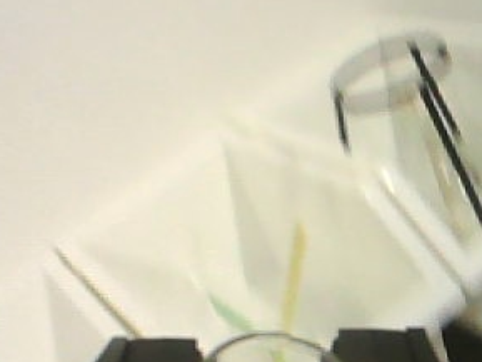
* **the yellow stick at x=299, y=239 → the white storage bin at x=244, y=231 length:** 7.6 centimeters
